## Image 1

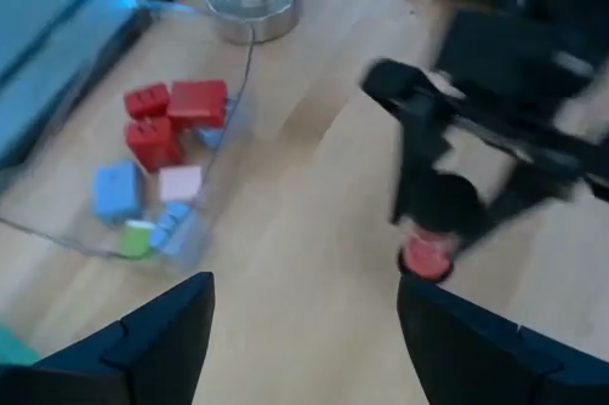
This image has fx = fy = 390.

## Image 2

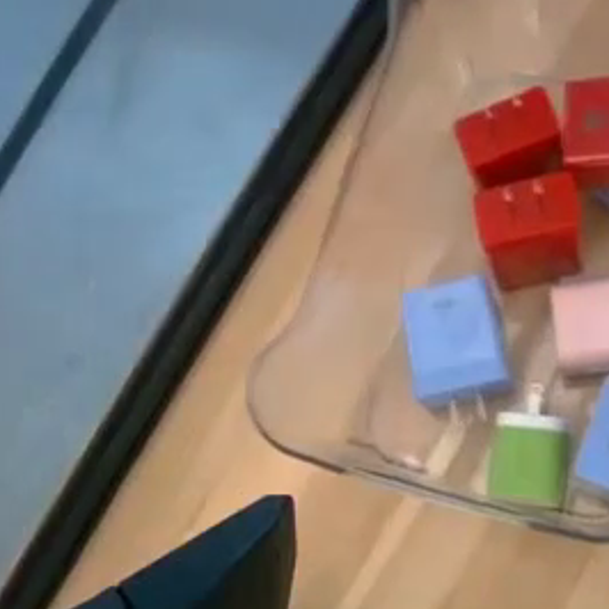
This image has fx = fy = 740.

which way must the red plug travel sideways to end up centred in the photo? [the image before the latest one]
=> Right.
